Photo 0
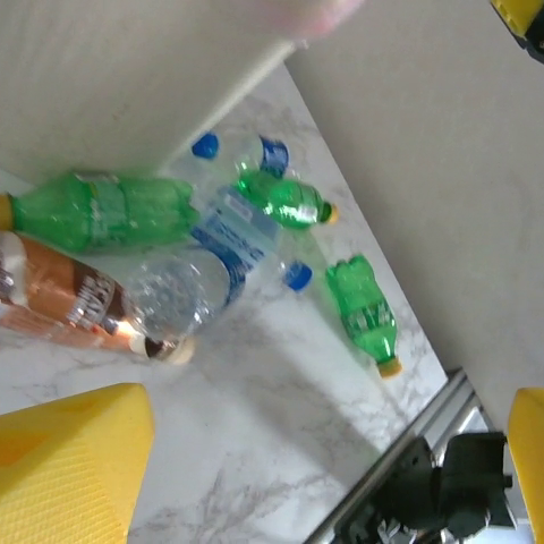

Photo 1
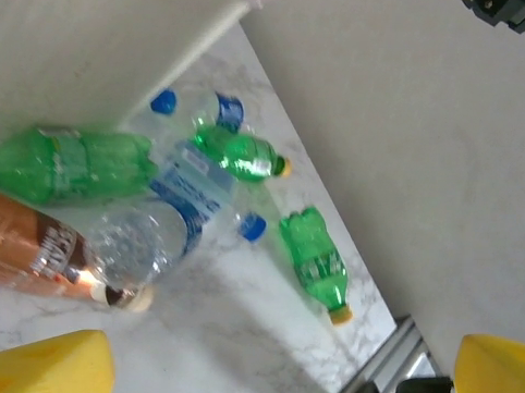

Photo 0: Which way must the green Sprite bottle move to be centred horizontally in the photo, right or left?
right
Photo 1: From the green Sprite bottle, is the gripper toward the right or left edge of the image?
right
